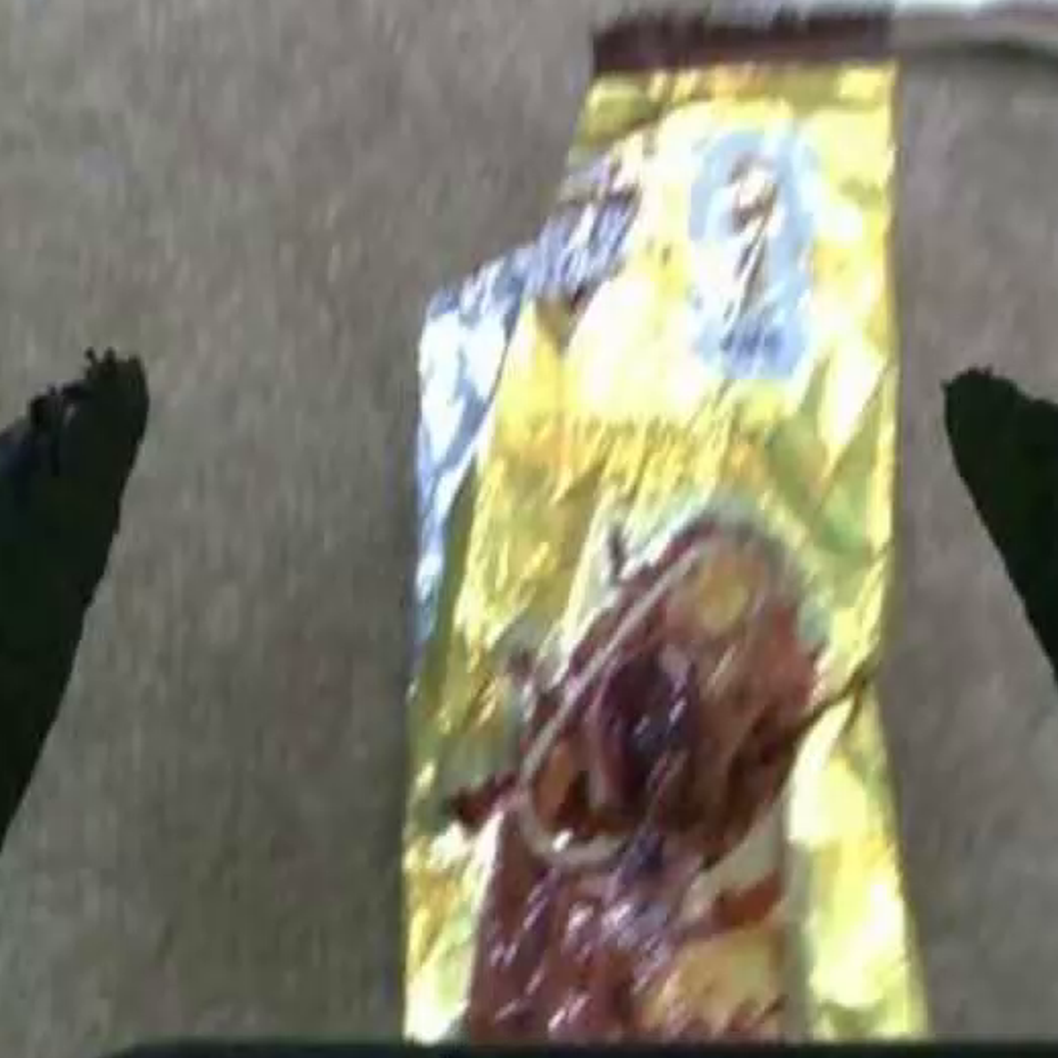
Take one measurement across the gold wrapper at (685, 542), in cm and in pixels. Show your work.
Actual size ≈ 7.0 cm
Edges: (442, 546), (891, 539)
Apparent size = √((891 - 442)² + (546 - 539)²) = 449 px
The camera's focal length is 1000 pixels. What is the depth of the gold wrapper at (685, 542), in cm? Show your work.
Depth = focal length × actual size / apparent size = 1000 × 7.0 / 449 = 15.6 cm
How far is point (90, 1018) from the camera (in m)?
0.14
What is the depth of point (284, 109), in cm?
19.9
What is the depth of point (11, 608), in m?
0.09
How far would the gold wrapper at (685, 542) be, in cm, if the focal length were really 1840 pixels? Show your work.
Depth = focal length × actual size / apparent size = 1840 × 7.0 / 449 = 28.7 cm
